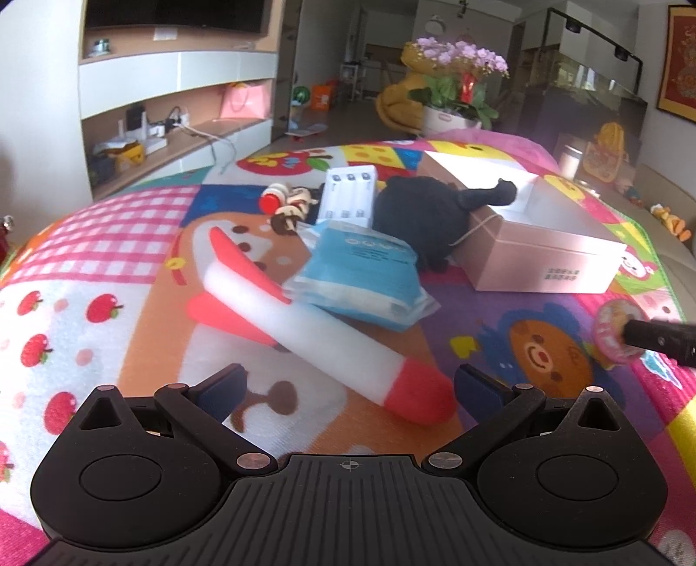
> Report the depth value at the point at (433, 209).
9.7in
> how far between the point at (365, 441) and the point at (388, 319)
2.6in
> In three-dimensional space, how far apart are the point at (433, 209) and the point at (283, 25)?
98.6in
> how far away is the point at (513, 260) from the point at (212, 447)
10.2in
